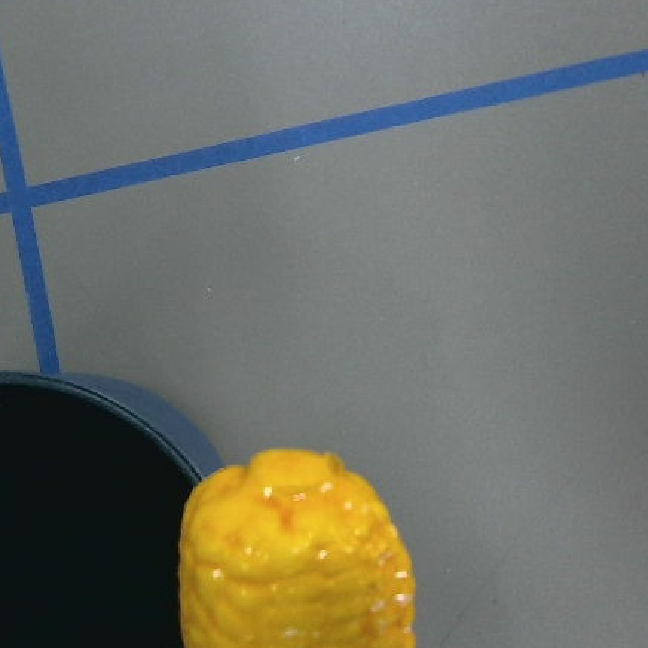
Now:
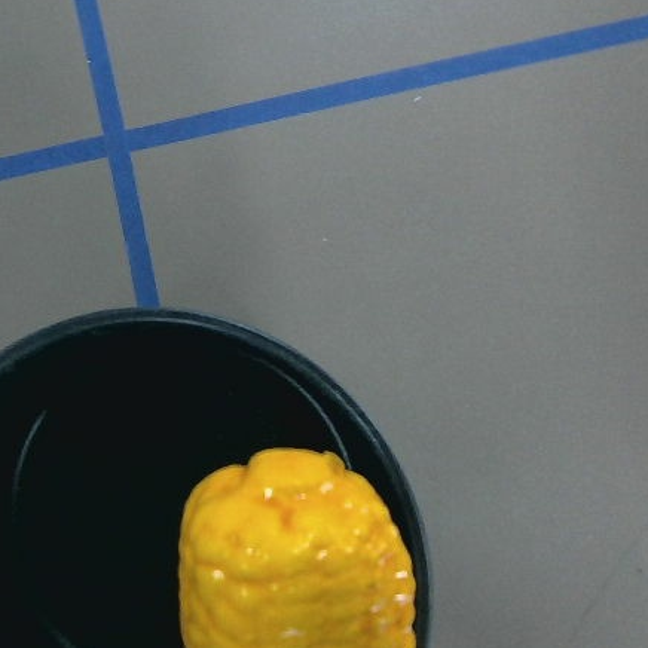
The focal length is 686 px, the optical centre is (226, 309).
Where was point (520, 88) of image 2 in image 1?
[391, 150]
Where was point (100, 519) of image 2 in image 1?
[0, 549]
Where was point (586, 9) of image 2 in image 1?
[453, 76]
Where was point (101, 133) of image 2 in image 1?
[5, 189]
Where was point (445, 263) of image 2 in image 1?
[320, 314]
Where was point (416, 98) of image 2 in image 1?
[295, 160]
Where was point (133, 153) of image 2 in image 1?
[35, 209]
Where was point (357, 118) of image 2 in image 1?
[240, 177]
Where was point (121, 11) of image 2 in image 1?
[24, 76]
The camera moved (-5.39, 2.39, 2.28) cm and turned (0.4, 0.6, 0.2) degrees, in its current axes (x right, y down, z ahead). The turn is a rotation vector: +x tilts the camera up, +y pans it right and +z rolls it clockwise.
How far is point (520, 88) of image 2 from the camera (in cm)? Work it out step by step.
Same point in image 1: (391, 150)
Lens distortion: small
With the camera's turn undone = (391, 150) rotated by (-0.4, -0.6, -0.2) degrees = (383, 155)
Shift in x = 383 - 520 = -137 px
Pixels from centre = 383 - 226 = 157 px
Depth = (focal length * move right - pixels from centre * move ahead) / shift = (686 * (-5.39) - 157 * 2.28) / (-137) = (-3697.54 - 357.96) / (-137) = -4055.5 / (-137) = 29.6 cm
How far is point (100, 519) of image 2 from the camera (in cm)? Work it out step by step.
Same point in image 1: (0, 549)
Lens distortion: small
With the camera's turn undone = (0, 549) rotated by (-0.4, -0.6, -0.2) degrees = (-8, 556)
Shift in x = -8 - 100 = -108 px
Pixels from centre = -8 - 226 = -234 px
Depth = (focal length * move right - pixels from centre * move ahead) / shift = (686 * (-5.39) - (-234) * 2.28) / (-108) = (-3697.54 - (-533.52)) / (-108) = -3164.02 / (-108) = 29.3 cm
